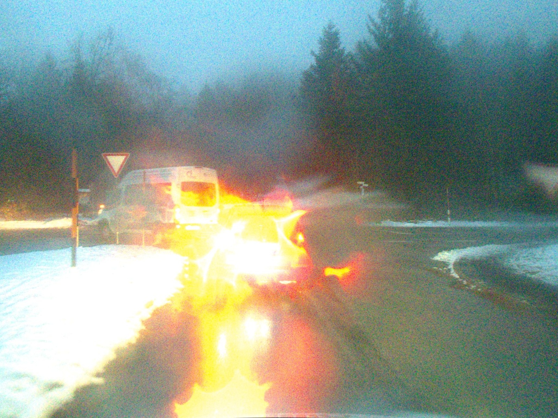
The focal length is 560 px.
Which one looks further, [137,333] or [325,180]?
[325,180]

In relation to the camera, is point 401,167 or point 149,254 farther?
point 401,167

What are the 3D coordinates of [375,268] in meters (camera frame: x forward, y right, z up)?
(13.74, 2.34, -1.38)

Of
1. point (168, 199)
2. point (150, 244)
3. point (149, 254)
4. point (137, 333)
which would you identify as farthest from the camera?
point (168, 199)

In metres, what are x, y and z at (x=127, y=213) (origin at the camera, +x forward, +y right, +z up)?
(21.45, -5.76, -0.17)

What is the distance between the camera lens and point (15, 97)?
39762mm

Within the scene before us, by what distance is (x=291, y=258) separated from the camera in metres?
9.49

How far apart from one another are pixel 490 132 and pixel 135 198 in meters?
35.8

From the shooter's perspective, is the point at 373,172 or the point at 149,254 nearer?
the point at 149,254

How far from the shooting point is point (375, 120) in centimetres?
5011

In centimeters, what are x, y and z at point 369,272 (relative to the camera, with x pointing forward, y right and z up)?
(1298, 209, -139)

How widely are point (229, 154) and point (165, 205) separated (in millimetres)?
10795

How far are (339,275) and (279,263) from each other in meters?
3.43

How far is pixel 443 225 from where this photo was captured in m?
36.2

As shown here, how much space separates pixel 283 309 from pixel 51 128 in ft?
110

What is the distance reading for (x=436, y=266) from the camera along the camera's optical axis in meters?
14.3

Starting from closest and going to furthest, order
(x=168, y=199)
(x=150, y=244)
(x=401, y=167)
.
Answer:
(x=150, y=244), (x=168, y=199), (x=401, y=167)

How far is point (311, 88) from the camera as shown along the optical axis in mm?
54359

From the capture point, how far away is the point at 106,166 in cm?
1727

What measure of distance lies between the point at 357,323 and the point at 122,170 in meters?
11.7

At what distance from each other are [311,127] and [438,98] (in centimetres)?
1250

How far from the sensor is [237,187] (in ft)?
31.4

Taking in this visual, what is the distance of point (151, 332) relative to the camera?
6.73 metres
